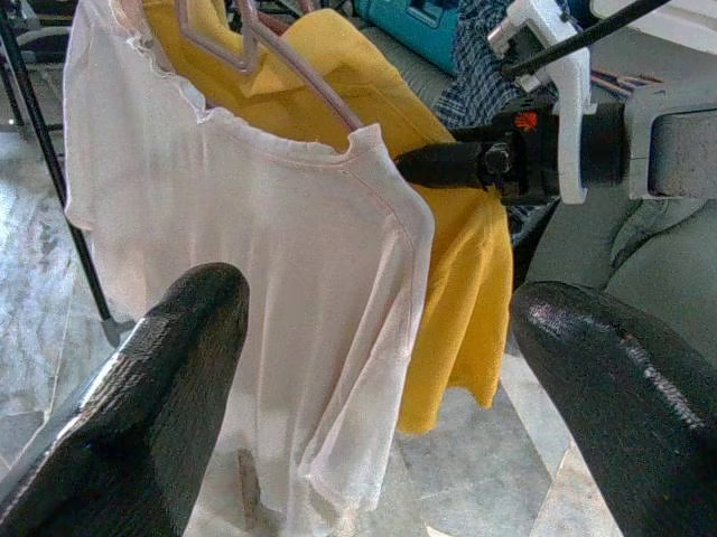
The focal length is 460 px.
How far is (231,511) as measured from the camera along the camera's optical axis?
2.457 ft

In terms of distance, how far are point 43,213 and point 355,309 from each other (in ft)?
3.53

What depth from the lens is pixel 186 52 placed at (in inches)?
12.46

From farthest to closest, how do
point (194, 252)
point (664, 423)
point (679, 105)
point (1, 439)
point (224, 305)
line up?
1. point (1, 439)
2. point (194, 252)
3. point (679, 105)
4. point (224, 305)
5. point (664, 423)

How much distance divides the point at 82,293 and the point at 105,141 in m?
0.68

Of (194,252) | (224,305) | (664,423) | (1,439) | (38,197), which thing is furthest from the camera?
(38,197)

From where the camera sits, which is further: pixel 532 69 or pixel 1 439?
pixel 1 439

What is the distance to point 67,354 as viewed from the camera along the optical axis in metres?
0.85

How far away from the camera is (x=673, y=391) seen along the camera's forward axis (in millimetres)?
61

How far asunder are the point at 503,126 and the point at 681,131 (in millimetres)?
88

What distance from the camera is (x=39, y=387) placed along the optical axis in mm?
801

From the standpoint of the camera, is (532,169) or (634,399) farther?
(532,169)

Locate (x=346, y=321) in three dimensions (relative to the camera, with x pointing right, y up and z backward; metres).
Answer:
(-0.012, -0.040, -0.332)

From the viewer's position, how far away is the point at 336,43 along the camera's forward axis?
11.10 inches

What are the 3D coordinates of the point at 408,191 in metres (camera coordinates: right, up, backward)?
(0.025, 0.042, -0.257)

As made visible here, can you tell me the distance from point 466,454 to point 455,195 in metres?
0.75

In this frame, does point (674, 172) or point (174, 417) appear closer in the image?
point (174, 417)

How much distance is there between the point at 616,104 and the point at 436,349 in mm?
203

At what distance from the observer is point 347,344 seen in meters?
0.34

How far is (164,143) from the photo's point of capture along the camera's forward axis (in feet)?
1.18

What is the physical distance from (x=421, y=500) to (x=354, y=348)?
634 mm

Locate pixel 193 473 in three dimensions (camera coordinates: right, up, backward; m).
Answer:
(-0.027, -0.033, -0.072)

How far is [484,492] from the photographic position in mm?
861
